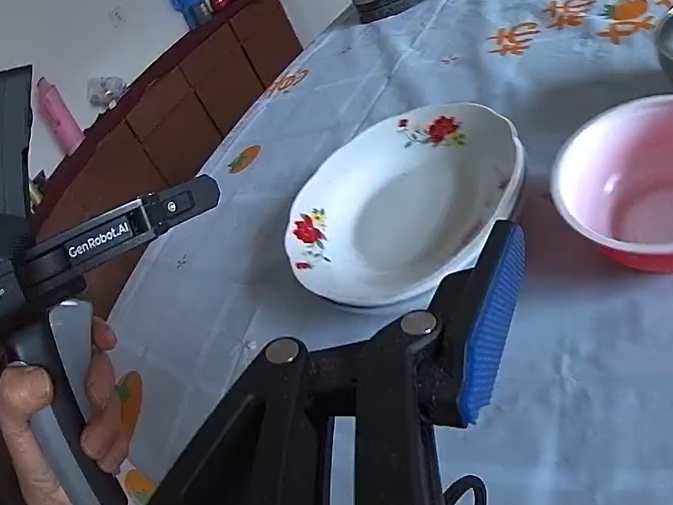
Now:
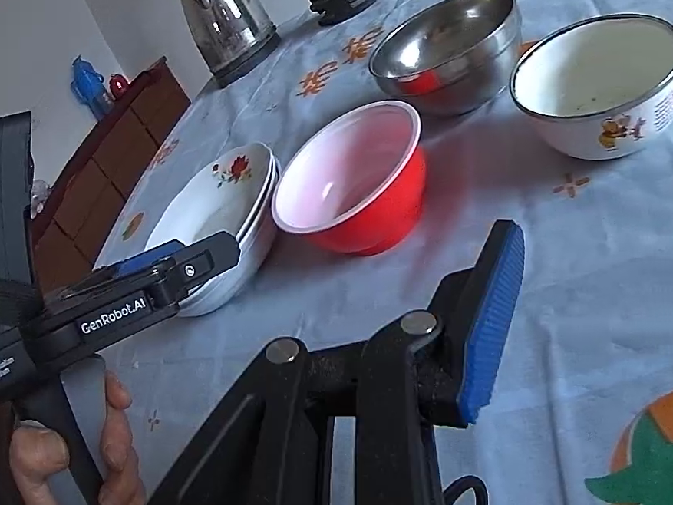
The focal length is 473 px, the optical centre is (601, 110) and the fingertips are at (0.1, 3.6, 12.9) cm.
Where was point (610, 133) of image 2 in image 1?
out of view
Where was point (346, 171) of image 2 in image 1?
[626, 166]
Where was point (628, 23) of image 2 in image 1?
out of view
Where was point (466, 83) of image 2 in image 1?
out of view
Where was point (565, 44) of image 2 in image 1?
out of view
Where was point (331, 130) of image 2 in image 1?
[618, 115]
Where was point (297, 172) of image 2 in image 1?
[575, 160]
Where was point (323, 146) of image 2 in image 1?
[614, 134]
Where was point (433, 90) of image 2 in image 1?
out of view
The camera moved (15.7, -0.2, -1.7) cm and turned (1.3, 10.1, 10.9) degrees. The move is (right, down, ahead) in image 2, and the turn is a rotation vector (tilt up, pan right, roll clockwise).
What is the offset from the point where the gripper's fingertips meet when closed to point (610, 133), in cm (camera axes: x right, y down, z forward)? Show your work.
In image 1: out of view, so can't triangulate
Depth by eye ≈ 25.1 cm
Right of the camera = (x − centre x) × depth / focal length = (610 − 601) × 25.1 / 473 = 0.5 cm
Down from the camera = (y − centre y) × depth / focal length = (133 − 110) × 25.1 / 473 = 1.2 cm
From the fingertips = (right, down, depth) − fingertips = (0.5, 1.2, 25.1) − (0.1, 3.6, 12.9) = (0.4, -2.4, 12.2) cm
Is that point where the fingertips would close? no
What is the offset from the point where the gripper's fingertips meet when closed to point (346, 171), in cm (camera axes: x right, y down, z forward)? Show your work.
In image 1: (626, 166)
Lens distortion: too large to triangulate
Depth by eye ≈ 30.6 cm
Right of the camera ≈ -18.6 cm
Down from the camera ≈ 4.4 cm
From the fingertips = (right, down, depth) − fingertips = (-18.6, 4.4, 30.6) − (0.1, 3.6, 12.9) = (-18.7, 0.8, 17.7) cm
Is that point where the fingertips would close? no
